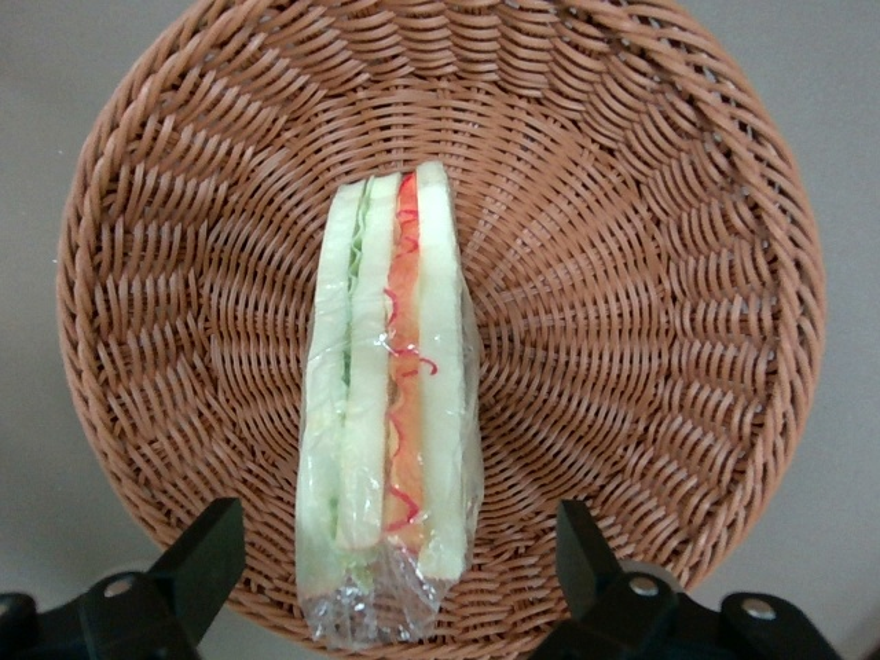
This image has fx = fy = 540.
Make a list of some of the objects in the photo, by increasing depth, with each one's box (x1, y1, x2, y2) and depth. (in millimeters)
wrapped sandwich: [296, 162, 483, 649], 149 mm
brown wicker basket: [58, 0, 824, 659], 231 mm

